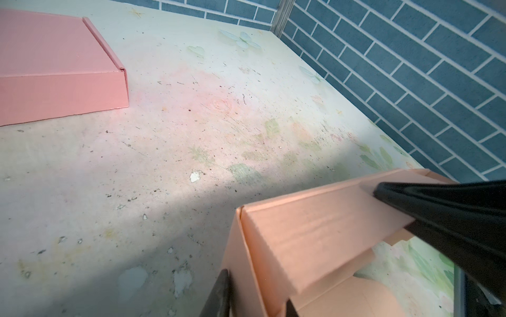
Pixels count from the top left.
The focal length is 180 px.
[request] Where's the finished pink box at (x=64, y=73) relative to you, gripper frame, all three ways? Roughly is fine.
[reply] Left: 16cm, then up: 9cm, then forward: 12cm
